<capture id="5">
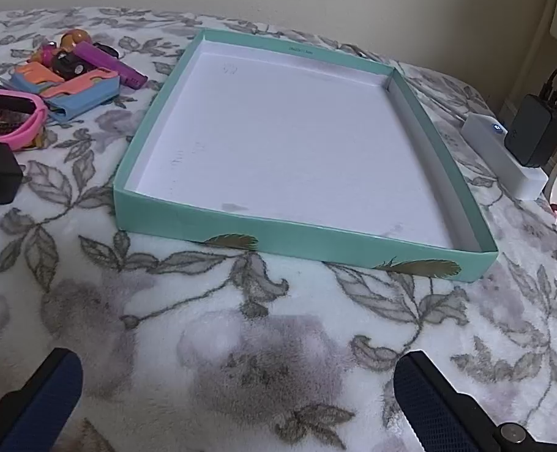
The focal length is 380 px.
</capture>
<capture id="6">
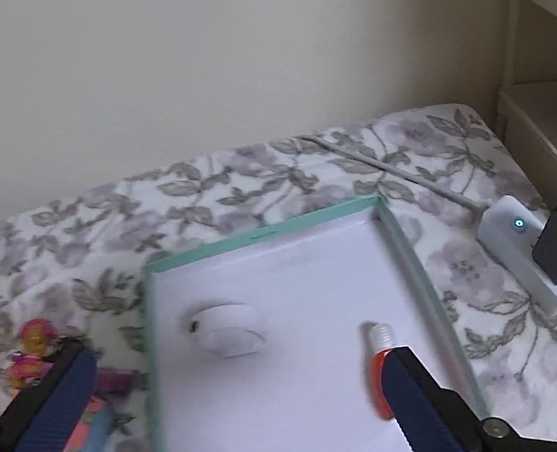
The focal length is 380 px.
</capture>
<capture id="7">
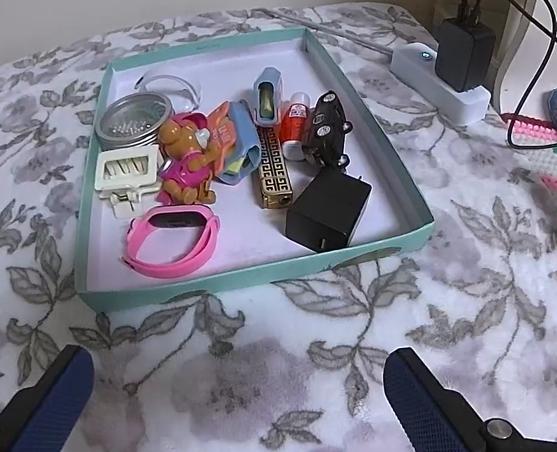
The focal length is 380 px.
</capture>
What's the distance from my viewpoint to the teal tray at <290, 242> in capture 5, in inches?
roughly 8.0 inches
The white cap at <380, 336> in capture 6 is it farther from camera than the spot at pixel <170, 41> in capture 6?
nope
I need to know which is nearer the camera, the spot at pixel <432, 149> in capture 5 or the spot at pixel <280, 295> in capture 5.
the spot at pixel <280, 295> in capture 5
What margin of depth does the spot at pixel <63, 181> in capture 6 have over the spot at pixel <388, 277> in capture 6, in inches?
roughly 6.2 inches
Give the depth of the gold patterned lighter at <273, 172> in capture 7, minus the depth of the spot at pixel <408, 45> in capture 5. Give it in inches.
-10.8 inches
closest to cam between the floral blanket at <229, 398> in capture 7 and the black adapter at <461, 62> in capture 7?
the floral blanket
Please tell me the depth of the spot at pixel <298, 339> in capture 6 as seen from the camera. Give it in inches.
roughly 11.7 inches
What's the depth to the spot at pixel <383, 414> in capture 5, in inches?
roughly 6.1 inches
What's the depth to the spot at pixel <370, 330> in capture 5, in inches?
roughly 7.4 inches
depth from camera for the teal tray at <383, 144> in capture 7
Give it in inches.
roughly 11.1 inches
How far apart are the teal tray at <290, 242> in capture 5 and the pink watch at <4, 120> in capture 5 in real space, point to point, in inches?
roughly 9.0 inches
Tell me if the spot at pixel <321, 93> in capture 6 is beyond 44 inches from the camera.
nope
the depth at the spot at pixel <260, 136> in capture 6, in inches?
roughly 19.1 inches
